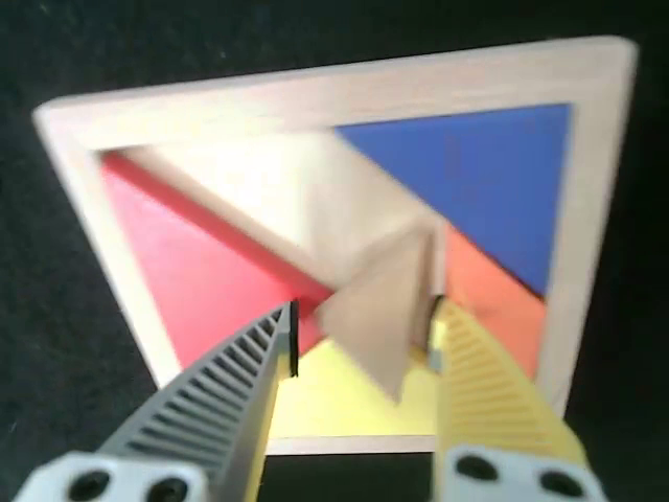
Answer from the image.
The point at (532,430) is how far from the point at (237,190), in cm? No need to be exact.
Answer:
8 centimetres
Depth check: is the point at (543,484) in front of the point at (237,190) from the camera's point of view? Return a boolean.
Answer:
True
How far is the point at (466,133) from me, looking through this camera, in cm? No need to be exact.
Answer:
11 centimetres
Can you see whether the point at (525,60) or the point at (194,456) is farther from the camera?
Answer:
The point at (525,60)
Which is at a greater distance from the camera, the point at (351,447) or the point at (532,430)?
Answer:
The point at (351,447)
